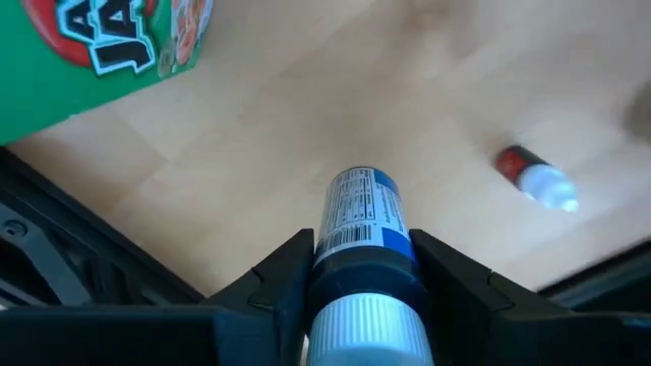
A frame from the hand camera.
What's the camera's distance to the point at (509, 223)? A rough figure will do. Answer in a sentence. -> In this image, the depth of the point at (509, 223) is roughly 21 cm.
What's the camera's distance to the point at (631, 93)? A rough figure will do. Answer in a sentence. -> In this image, the depth of the point at (631, 93) is roughly 17 cm.
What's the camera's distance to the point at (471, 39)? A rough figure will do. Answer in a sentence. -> In this image, the depth of the point at (471, 39) is roughly 15 cm.
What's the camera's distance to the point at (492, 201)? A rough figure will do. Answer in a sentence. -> In this image, the depth of the point at (492, 201) is roughly 20 cm.
